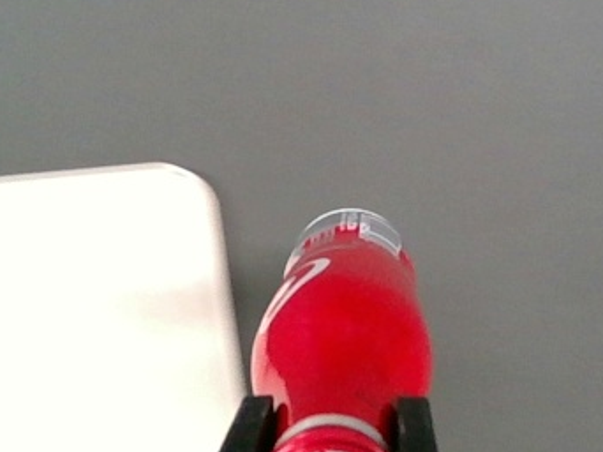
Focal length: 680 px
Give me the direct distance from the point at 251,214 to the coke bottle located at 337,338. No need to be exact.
38 cm

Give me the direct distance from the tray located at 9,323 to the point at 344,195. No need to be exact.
30 cm

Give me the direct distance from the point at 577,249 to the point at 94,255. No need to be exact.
39 cm

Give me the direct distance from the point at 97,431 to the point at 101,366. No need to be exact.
6 cm

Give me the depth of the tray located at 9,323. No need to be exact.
58 cm

